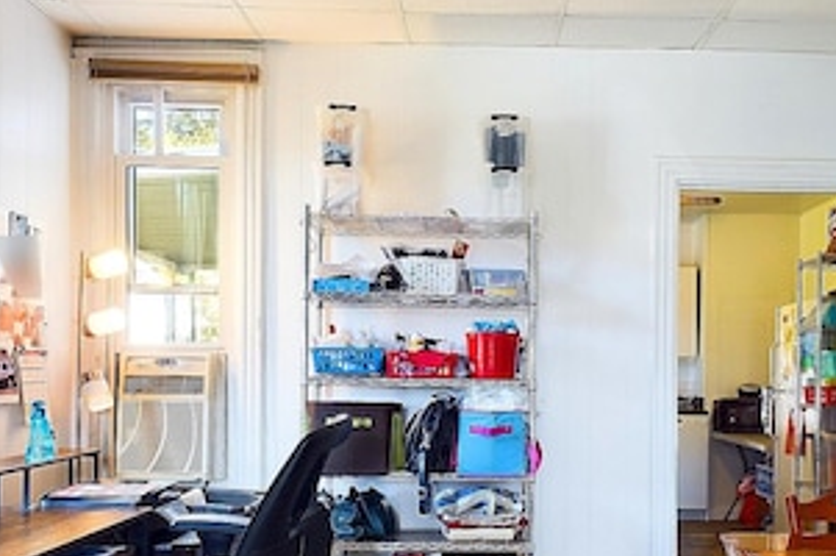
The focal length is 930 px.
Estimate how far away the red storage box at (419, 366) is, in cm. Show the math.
Endpoints: (384, 363), (463, 363)
Actual span ≈ 32.5 cm
Span in the image = 463 - 384 = 79 px
Depth = focal length × actual span / span in the image = 930 × 32.5 / 79 = 382.6 cm
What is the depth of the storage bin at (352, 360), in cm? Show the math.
Endpoints: (311, 360), (384, 361)
Actual span ≈ 29.9 cm
Span in the image = √((384 - 311)² + (361 - 360)²) = 73 px
Depth = focal length × actual span / span in the image = 930 × 29.9 / 73 = 380.9 cm
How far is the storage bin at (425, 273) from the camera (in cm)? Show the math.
Endpoints: (396, 266), (463, 271)
Actual span ≈ 27.9 cm
Span in the image = √((463 - 396)² + (271 - 266)²) = 67 px
Depth = focal length × actual span / span in the image = 930 × 27.9 / 67 = 387.3 cm
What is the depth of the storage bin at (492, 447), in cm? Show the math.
Endpoints: (456, 443), (529, 443)
Actual span ≈ 29.3 cm
Span in the image = 529 - 456 = 73 px
Depth = focal length × actual span / span in the image = 930 × 29.3 / 73 = 373.3 cm
